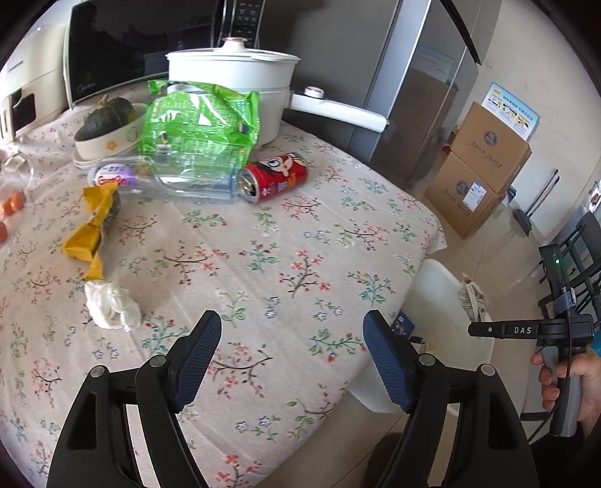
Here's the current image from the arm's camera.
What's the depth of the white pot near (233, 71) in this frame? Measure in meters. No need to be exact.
0.24m.

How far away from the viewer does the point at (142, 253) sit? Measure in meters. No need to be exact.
Roughly 0.21m from the viewpoint.

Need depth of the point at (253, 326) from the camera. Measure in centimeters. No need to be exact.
Looks like 20cm.

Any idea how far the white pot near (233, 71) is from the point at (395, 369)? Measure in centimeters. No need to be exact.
Around 36cm.

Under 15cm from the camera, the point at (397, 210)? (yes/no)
no

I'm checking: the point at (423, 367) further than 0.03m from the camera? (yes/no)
yes

